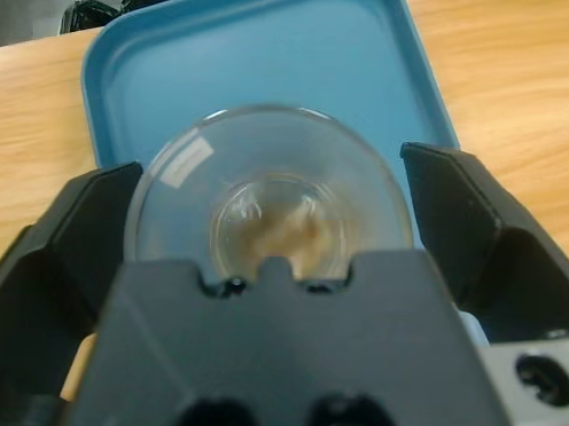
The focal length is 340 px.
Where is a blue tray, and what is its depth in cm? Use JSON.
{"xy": [314, 36], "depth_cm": 18.2}
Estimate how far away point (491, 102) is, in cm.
17.4
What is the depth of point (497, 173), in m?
0.17
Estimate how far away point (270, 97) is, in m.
0.18
